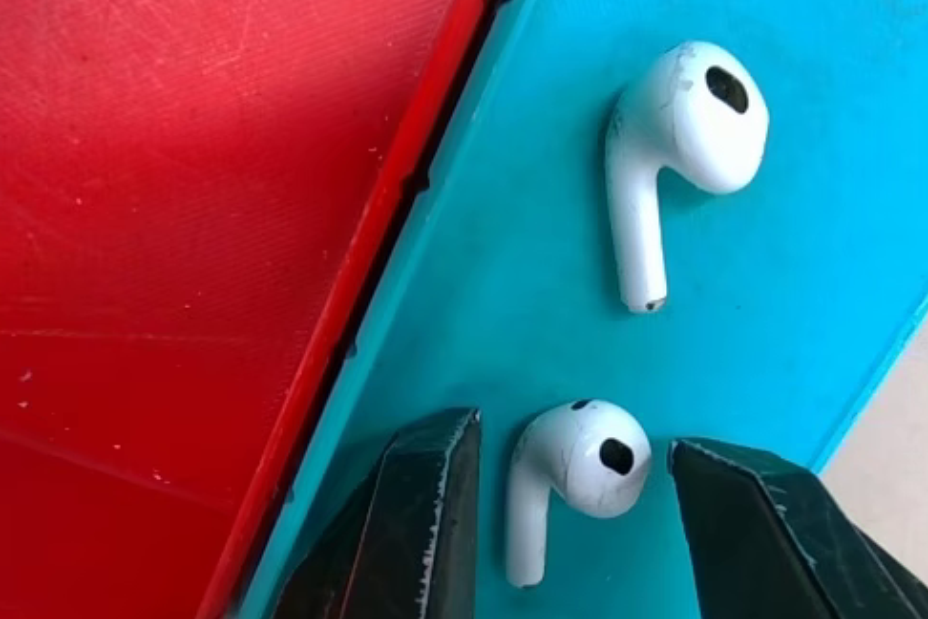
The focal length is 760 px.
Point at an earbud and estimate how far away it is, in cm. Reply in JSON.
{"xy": [585, 449], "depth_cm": 9.4}
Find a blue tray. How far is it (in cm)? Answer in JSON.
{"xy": [915, 73], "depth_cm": 9.6}
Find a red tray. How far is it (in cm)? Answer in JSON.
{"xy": [178, 144], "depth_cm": 8.5}
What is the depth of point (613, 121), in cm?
9.0
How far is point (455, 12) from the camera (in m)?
0.062
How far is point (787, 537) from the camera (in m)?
0.072
